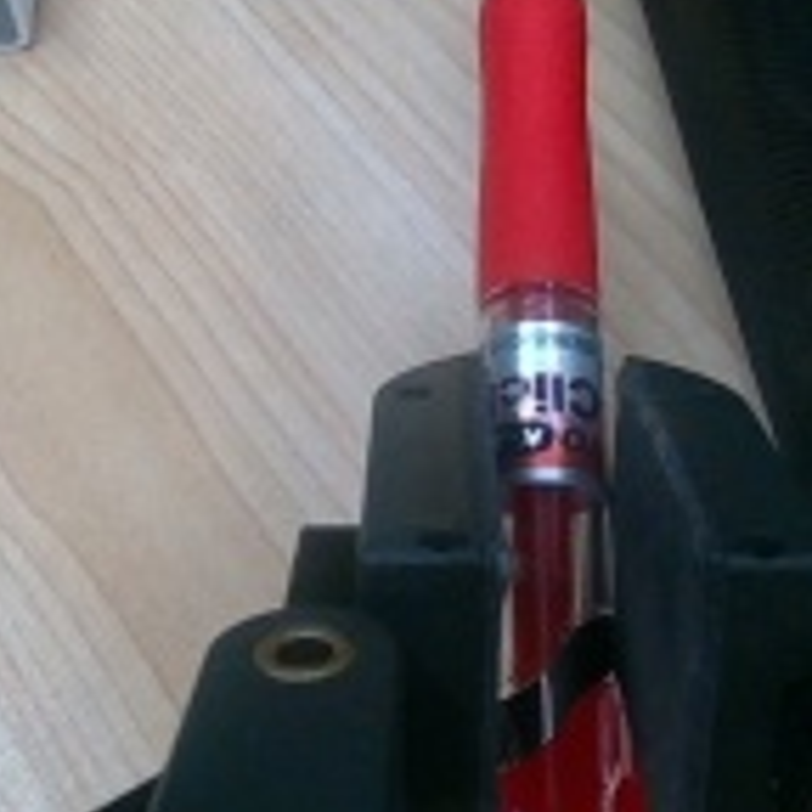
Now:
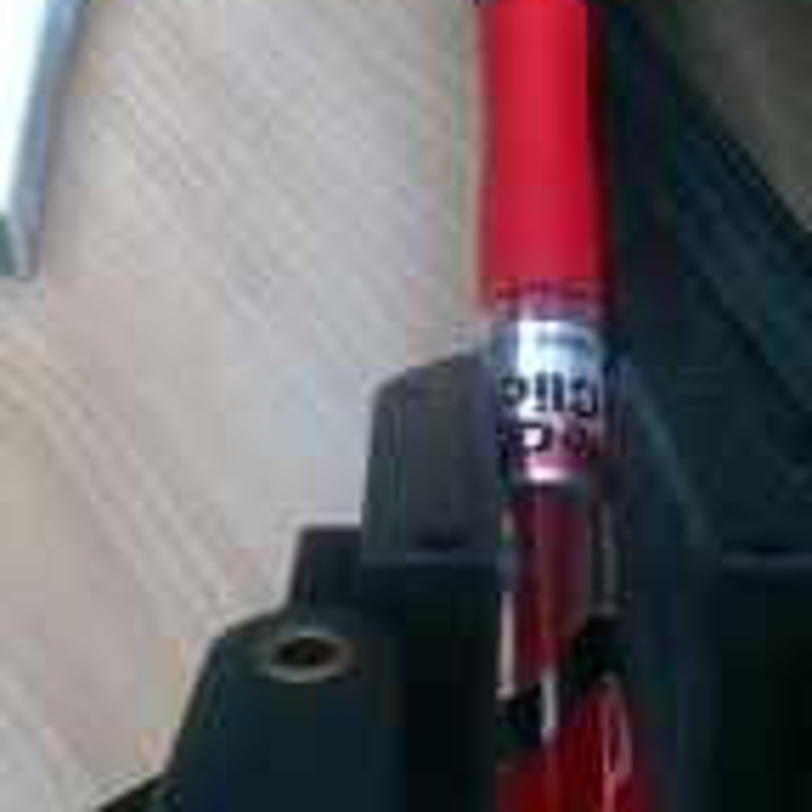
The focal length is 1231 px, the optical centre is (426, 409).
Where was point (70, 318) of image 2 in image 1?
[84, 91]
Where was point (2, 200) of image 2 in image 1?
out of view
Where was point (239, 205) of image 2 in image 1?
out of view
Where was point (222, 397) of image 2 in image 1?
[269, 177]
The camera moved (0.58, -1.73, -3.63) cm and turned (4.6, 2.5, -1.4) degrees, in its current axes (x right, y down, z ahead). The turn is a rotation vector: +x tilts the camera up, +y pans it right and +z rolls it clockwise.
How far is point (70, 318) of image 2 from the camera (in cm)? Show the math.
In image 1: (84, 91)
Lens distortion: small
Without the rotation = (84, 91) rotated by (-4.6, -2.5, 1.4) degrees = (39, 182)
Shift in y = 182 - 318 = -136 px
Pixels from centre = 182 - 409 = -227 px
Depth = (focal length * move down - pixels from centre * move ahead) / shift = (1231 * (-1.73) - (-227) * (-3.63)) / (-136) = (-2129.63 - 824.01) / (-136) = -2953.64 / (-136) = 21.7 cm
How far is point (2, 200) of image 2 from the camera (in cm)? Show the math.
In image 1: out of view, so can't triangulate
Depth by eye ~ 20.6 cm
